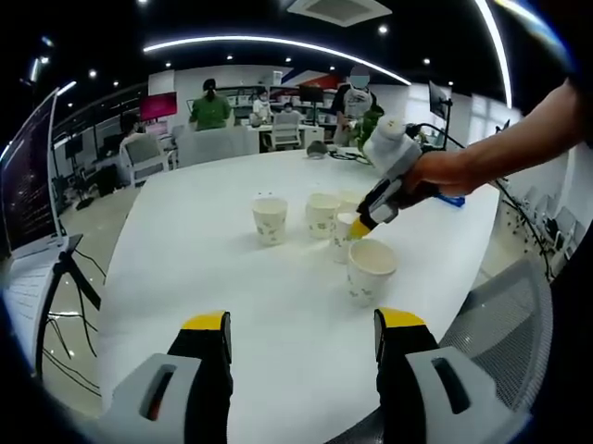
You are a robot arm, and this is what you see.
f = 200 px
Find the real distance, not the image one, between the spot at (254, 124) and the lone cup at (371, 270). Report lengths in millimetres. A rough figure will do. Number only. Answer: 3283
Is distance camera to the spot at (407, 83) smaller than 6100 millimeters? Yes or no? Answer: yes
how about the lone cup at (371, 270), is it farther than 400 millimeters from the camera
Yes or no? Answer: no
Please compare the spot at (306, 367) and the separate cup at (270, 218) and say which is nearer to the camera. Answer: spot at (306, 367)
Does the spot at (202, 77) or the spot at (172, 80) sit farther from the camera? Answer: spot at (202, 77)
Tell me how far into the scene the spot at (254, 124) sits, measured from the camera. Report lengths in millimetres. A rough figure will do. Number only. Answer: 2917
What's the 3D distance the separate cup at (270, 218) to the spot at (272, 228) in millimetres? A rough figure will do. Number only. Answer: 26
